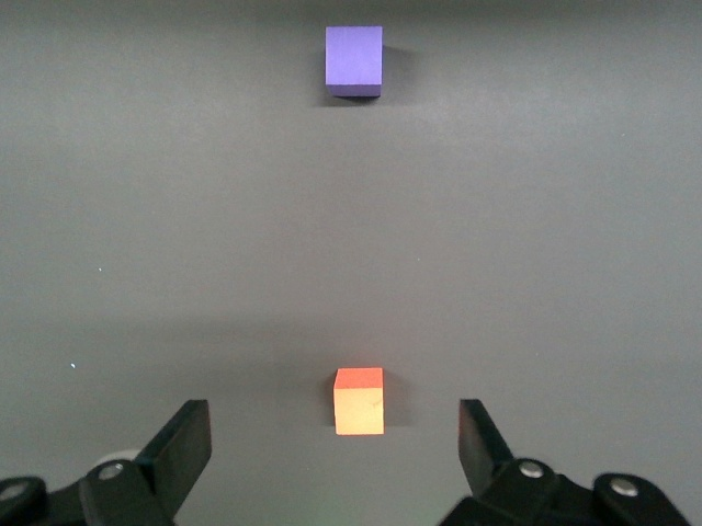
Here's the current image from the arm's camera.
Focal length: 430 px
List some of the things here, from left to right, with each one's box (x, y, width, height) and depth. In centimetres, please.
1. purple cube: [326, 26, 57, 72]; 45.4 cm
2. orange cube: [333, 368, 51, 67]; 52.5 cm

